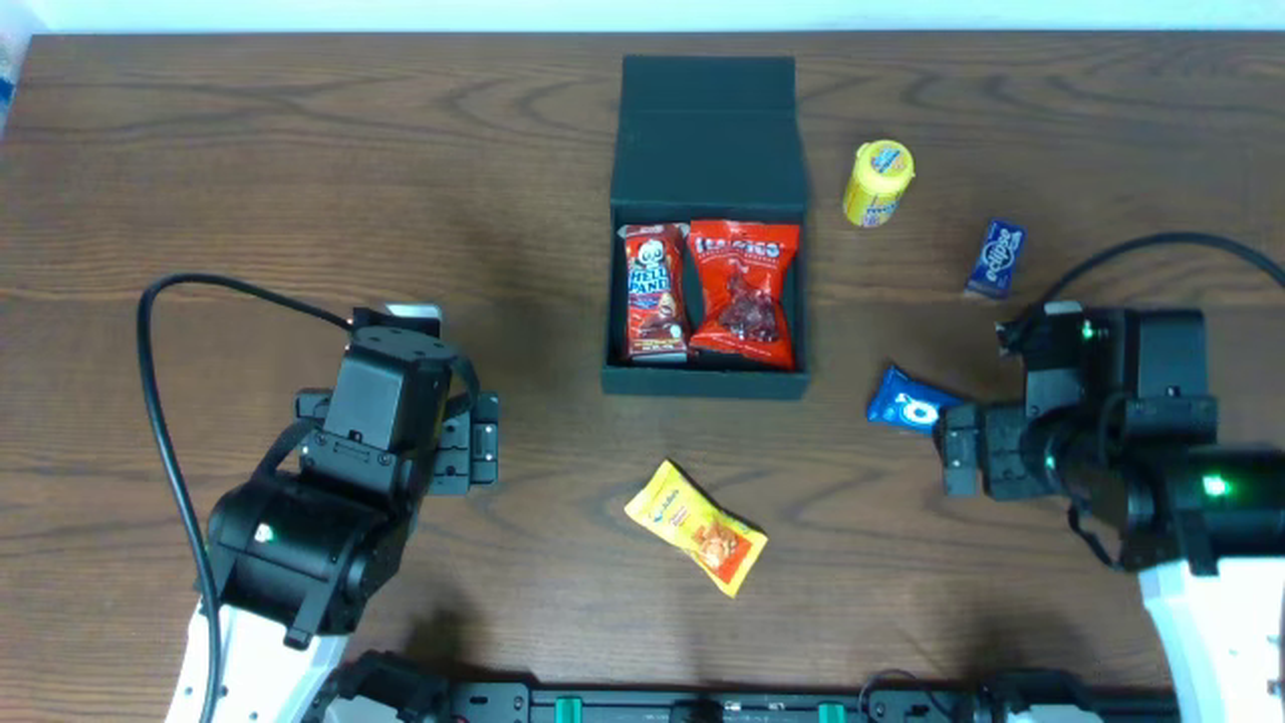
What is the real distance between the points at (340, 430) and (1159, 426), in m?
0.446
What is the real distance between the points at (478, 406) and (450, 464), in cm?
4.6
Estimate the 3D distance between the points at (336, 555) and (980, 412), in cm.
43.2
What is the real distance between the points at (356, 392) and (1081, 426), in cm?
43.6
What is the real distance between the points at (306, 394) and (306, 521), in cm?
19.6
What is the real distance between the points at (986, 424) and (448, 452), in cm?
36.7
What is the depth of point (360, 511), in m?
0.462
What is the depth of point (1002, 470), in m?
0.626
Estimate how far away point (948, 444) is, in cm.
64.4
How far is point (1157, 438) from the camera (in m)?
0.503
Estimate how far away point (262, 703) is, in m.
0.428
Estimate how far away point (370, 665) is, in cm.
70.7
